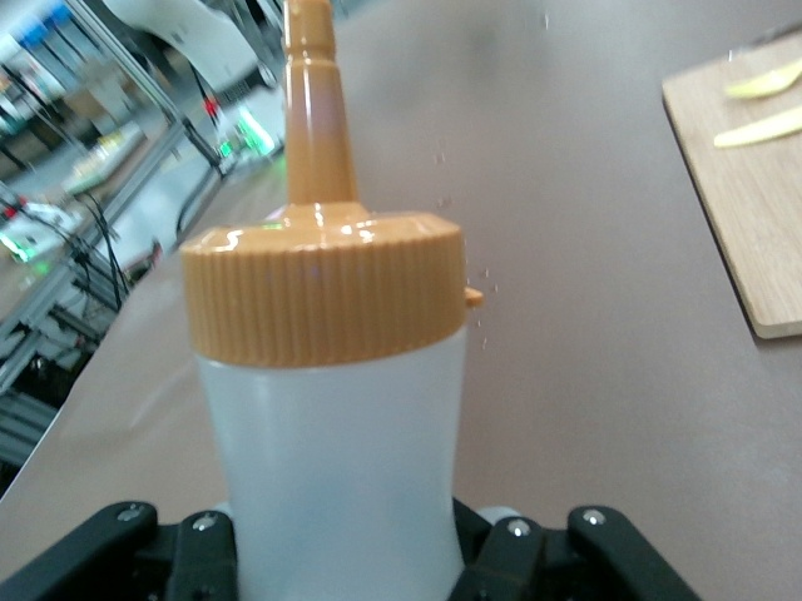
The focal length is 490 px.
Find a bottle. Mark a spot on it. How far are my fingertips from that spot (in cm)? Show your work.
Where the fingertips would meet: pixel (372, 479), depth ~ 16.4 cm
Bottle: pixel (327, 306), depth ~ 7.8 cm
Ahead = object depth - fingertip depth = 7.8 - 16.4 = -8.6 cm
Right of the fingertips ~ -0.2 cm
Down from the fingertips ~ -5.9 cm
Distance = sqrt(ahead**2 + right**2 + down**2) = sqrt((-8.6)**2 + (-0.2)**2 + (-5.9)**2) = 10.4 cm
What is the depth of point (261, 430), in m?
0.087
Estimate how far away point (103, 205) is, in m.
1.581
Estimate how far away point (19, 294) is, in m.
1.356
